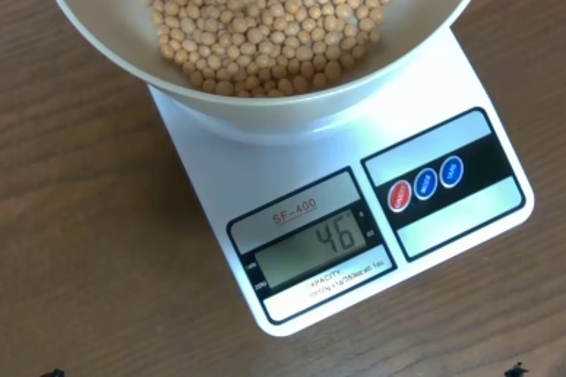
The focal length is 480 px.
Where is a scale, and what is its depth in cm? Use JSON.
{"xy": [351, 197], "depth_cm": 23.3}
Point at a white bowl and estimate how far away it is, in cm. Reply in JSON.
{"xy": [101, 5], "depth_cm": 19.3}
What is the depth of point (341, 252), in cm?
23.1
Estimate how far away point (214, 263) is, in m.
0.250
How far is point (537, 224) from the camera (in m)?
0.248
